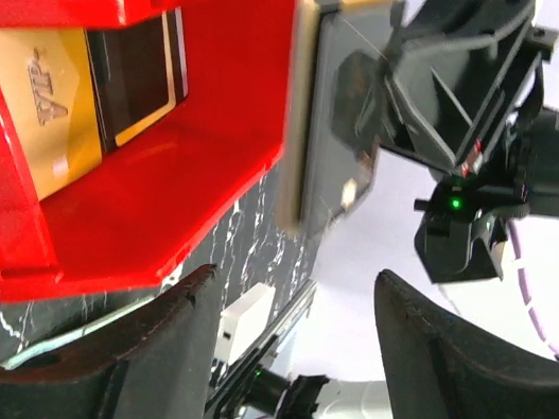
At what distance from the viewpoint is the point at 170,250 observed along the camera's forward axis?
0.211m

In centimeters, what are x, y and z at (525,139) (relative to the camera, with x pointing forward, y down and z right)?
(27.9, -4.4, 15.4)

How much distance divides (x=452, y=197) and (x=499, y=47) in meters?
0.117

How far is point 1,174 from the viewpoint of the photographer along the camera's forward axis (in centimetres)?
15.8

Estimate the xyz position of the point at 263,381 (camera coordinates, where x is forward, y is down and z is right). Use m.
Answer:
(0.710, 0.268, -0.024)

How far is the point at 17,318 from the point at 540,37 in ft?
1.030

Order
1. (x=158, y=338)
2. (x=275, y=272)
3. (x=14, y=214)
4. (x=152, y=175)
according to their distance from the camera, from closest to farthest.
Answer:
(x=158, y=338), (x=14, y=214), (x=152, y=175), (x=275, y=272)

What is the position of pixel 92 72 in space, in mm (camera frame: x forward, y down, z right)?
(226, -66, -89)

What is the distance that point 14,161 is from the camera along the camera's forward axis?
15.7cm

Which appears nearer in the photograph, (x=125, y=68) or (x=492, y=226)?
(x=125, y=68)

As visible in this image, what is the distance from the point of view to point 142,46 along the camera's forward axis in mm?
249

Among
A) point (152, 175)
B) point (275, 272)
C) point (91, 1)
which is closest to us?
point (91, 1)

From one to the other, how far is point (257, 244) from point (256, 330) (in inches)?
4.85

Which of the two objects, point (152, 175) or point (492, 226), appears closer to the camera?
point (152, 175)

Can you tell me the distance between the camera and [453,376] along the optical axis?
7.0cm

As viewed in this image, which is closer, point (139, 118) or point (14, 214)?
point (14, 214)

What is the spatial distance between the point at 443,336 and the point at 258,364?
26.93 inches

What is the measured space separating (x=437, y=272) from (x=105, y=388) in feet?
1.049

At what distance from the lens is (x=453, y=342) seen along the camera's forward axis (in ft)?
0.266

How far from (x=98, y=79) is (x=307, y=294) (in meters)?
0.745

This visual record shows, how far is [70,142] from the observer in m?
0.229

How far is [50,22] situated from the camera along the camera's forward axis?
0.430ft

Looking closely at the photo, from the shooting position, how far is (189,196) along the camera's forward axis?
0.242 m
